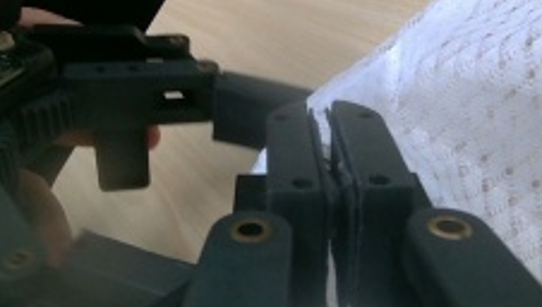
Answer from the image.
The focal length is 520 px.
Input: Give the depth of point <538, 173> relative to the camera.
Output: 14.0 cm.
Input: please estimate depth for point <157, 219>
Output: 26.9 cm.
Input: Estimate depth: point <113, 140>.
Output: 18.0 cm.
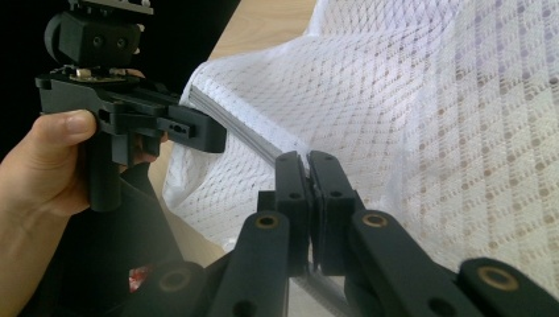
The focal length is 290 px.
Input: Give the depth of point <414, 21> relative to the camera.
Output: 16.7 cm.
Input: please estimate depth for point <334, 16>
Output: 20.9 cm.
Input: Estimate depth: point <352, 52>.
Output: 19.3 cm.
